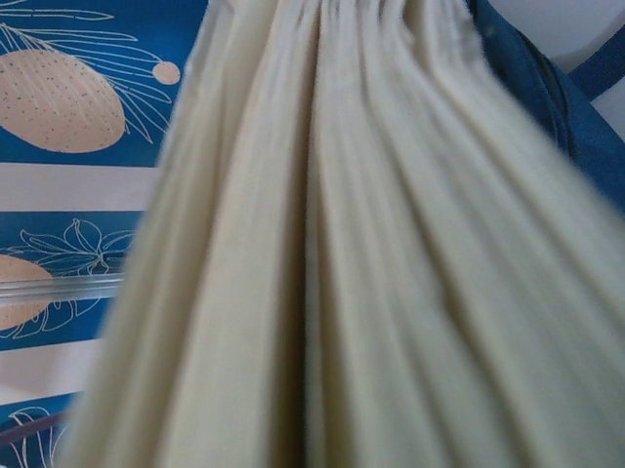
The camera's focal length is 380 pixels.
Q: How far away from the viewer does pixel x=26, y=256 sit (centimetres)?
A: 77.2
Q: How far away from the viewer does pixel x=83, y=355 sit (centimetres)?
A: 82.4
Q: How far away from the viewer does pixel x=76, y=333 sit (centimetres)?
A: 84.2
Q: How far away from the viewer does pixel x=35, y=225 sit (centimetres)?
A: 70.2
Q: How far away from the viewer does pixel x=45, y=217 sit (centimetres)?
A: 69.4
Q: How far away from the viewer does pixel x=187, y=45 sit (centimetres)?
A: 48.9
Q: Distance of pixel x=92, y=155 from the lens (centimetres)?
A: 60.1
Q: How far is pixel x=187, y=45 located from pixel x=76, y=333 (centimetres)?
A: 68.7
